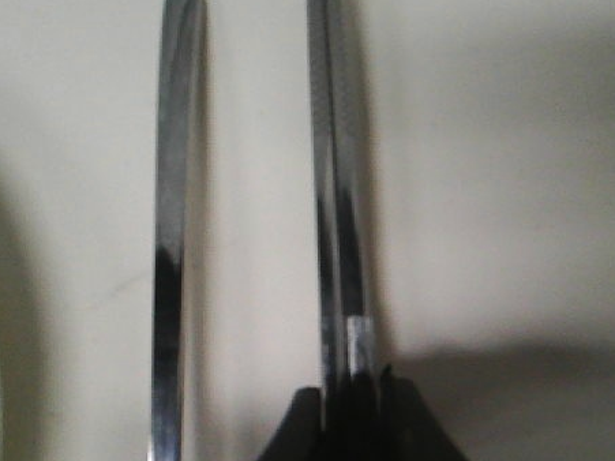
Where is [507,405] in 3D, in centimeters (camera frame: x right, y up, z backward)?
(3.8, -3.3, -12.5)

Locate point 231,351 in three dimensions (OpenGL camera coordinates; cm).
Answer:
(-1.6, -2.6, -14.4)

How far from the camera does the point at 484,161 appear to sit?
0.133 metres

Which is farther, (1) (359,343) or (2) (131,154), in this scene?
(2) (131,154)

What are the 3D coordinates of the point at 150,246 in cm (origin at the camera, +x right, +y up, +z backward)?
(-3.5, -0.4, -15.3)

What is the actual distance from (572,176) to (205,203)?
0.075 meters

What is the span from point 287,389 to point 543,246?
2.33 inches

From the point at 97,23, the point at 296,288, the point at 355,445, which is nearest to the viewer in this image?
the point at 355,445

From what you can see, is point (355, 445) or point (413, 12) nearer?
point (355, 445)

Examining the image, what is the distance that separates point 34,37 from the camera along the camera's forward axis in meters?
0.170

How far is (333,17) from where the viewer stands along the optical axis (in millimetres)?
134

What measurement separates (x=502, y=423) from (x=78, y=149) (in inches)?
4.43

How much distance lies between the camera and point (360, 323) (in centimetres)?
12.8

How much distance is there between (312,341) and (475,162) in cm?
4.9

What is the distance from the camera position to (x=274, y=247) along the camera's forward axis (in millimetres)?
144

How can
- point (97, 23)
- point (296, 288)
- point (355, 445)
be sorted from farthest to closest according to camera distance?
1. point (97, 23)
2. point (296, 288)
3. point (355, 445)

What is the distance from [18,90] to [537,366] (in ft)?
0.445

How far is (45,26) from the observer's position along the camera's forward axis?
0.169 metres

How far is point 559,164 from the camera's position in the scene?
12.8cm

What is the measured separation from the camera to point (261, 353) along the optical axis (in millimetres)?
142

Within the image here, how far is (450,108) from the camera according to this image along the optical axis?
0.136 meters

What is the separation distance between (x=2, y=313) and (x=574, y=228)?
0.425 ft

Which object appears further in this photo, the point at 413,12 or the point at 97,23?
the point at 97,23
